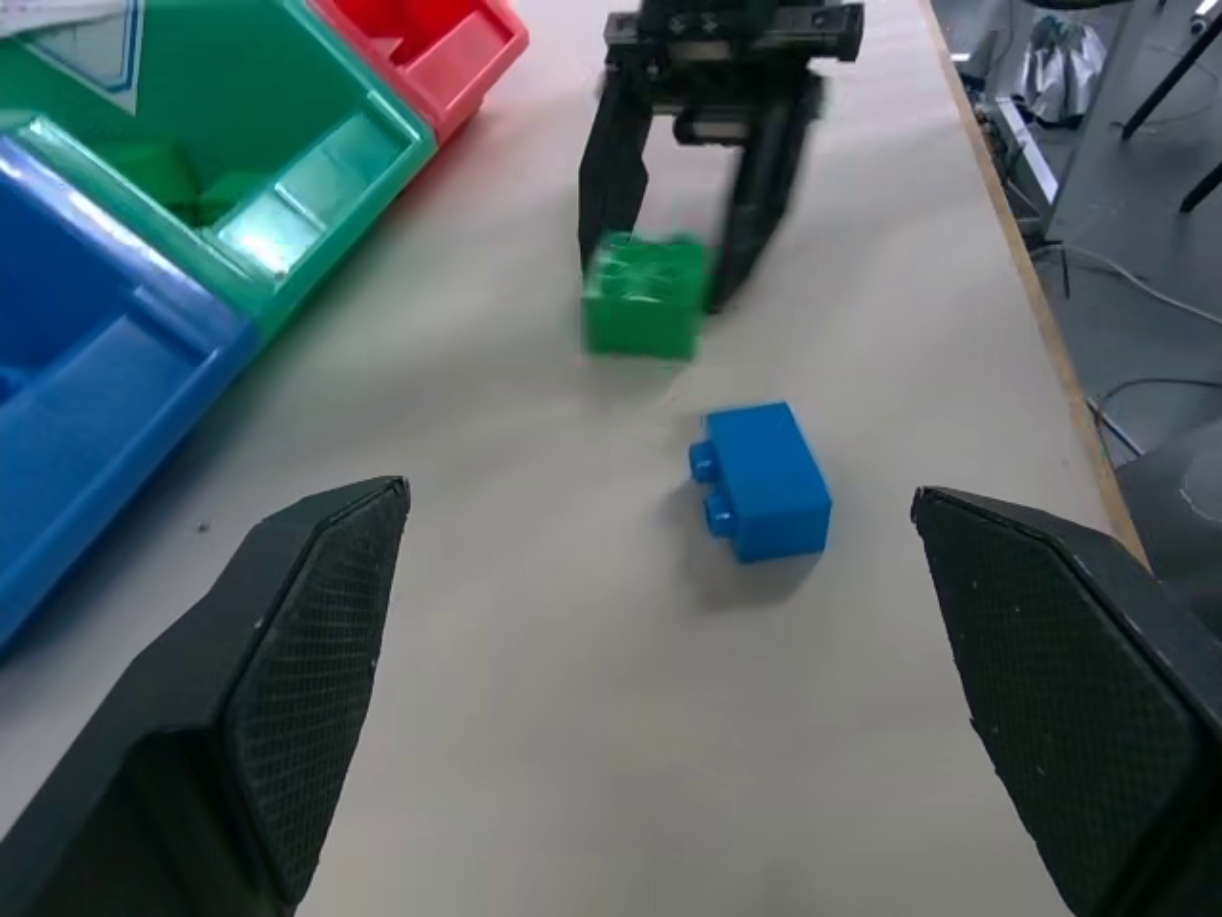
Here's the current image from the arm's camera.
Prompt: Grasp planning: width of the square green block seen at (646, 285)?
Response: 0.032 meters

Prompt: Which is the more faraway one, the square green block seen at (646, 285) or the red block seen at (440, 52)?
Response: the red block

